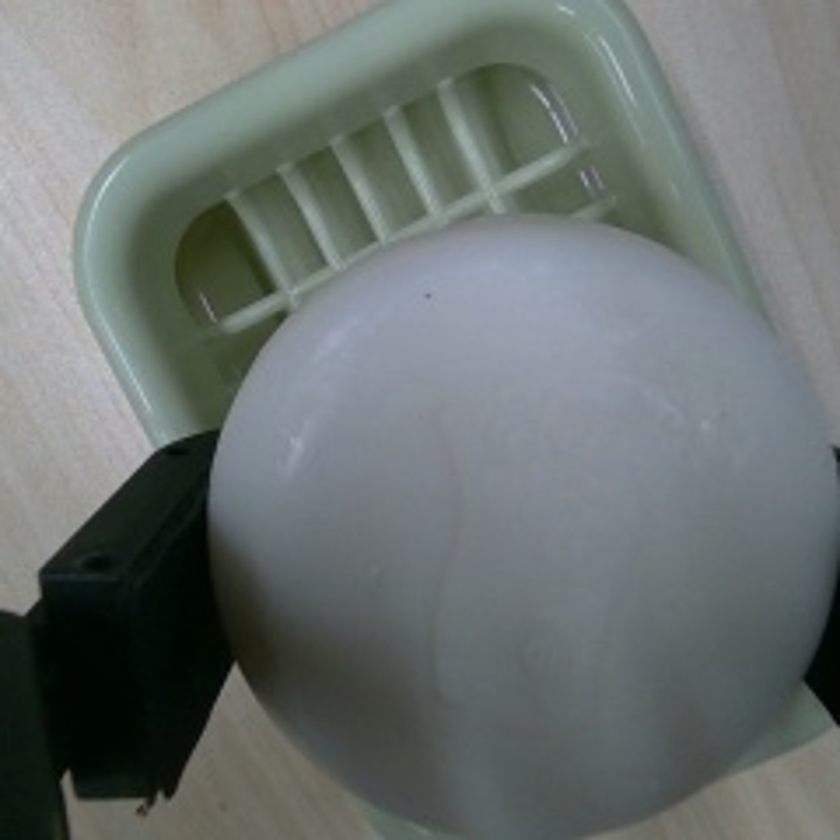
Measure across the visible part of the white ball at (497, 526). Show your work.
True size ≈ 6.1 cm
Endpoints: (211, 526), (838, 526)
Size in the image = 838 - 211 = 627 px
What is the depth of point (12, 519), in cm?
14.2
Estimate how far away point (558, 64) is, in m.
0.101
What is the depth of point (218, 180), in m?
0.106
